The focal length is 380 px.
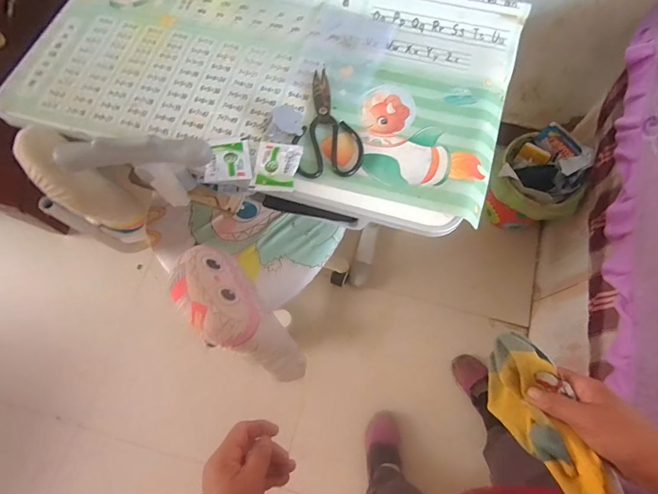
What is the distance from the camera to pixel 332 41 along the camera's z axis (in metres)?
0.679

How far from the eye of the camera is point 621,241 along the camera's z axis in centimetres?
68.1

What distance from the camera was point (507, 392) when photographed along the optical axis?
382mm

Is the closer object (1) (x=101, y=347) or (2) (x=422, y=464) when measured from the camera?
(2) (x=422, y=464)

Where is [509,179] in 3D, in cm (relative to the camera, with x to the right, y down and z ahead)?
(49.7, -18.6, 103.9)

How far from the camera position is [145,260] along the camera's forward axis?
124.2 centimetres

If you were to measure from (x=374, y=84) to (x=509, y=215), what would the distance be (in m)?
0.770

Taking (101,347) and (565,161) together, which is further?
(101,347)

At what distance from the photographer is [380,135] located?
1.970ft

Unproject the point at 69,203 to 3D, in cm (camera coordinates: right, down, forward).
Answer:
(-37.6, -6.3, 55.0)

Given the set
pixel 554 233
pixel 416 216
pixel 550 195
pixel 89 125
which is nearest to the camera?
pixel 416 216

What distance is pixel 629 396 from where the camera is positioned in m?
0.583

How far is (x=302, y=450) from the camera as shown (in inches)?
42.80

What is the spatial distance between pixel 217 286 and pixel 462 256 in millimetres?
965

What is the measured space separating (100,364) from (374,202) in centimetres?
104.0

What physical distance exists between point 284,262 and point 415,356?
56.4cm

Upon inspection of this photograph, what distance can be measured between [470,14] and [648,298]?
566mm

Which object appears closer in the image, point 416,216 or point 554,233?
point 416,216

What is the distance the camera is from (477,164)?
58.3cm

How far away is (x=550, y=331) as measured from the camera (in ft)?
3.405

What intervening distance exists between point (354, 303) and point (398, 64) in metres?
0.709

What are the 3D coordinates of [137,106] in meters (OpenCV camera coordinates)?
(-0.317, -0.233, 0.631)

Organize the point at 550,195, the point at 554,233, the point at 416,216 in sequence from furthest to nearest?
the point at 554,233 > the point at 550,195 > the point at 416,216
